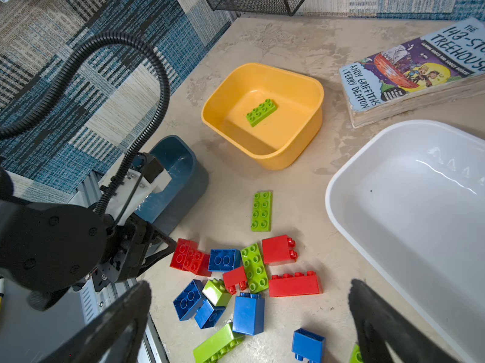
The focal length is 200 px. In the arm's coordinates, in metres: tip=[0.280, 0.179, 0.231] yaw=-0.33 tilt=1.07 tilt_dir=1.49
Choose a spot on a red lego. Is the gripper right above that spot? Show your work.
Red lego: pixel (299, 285)
Spot straight below the gripper: (320, 309)
Error right in the image ≈ -0.018 m
Error up in the image ≈ 0.025 m
Image right, in the arm's axes = (cos(yaw), sin(yaw)) = (cos(-0.33), sin(-0.33)) = (0.946, -0.324)
Image up, in the arm's axes = (-sin(yaw), cos(yaw)) = (0.324, 0.946)
Move = error right × image right + error up × image up = -0.018 × (0.946, -0.324) + 0.025 × (0.324, 0.946) = (-0.009, 0.029) m
Goal = tip + move = (0.280, 0.179) + (-0.009, 0.029) = (0.271, 0.208) m
Length of the move = √((-0.009)² + 0.029²) = 0.030 m
Lined up (within 0.02 m)? 0.030 ≥ 0.02, so no
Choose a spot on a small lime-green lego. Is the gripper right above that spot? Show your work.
Small lime-green lego: pixel (262, 111)
Spot straight below the gripper: (320, 309)
Error right in the image ≈ -0.060 m
Error up in the image ≈ 0.351 m
Image right, in the arm's axes = (cos(yaw), sin(yaw)) = (cos(-0.33), sin(-0.33)) = (0.946, -0.324)
Image up, in the arm's axes = (-sin(yaw), cos(yaw)) = (0.324, 0.946)
Move = error right × image right + error up × image up = -0.060 × (0.946, -0.324) + 0.351 × (0.324, 0.946) = (0.057, 0.351) m
Goal = tip + move = (0.280, 0.179) + (0.057, 0.351) = (0.337, 0.530) m
Length of the move = √(0.057² + 0.351²) = 0.356 m
Lined up (within 0.02 m)? 0.356 ≥ 0.02, so no
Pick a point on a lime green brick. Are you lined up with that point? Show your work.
Lime green brick: pixel (256, 275)
Spot straight below the gripper: (320, 309)
Error right in the image ≈ -0.084 m
Error up in the image ≈ 0.041 m
Image right, in the arm's axes = (cos(yaw), sin(yaw)) = (cos(-0.33), sin(-0.33)) = (0.946, -0.324)
Image up, in the arm's axes = (-sin(yaw), cos(yaw)) = (0.324, 0.946)
Move = error right × image right + error up × image up = -0.084 × (0.946, -0.324) + 0.041 × (0.324, 0.946) = (-0.066, 0.066) m
Goal = tip + move = (0.280, 0.179) + (-0.066, 0.066) = (0.214, 0.245) m
Length of the move = √((-0.066)² + 0.066²) = 0.093 m
Lined up (within 0.02 m)? 0.093 ≥ 0.02, so no
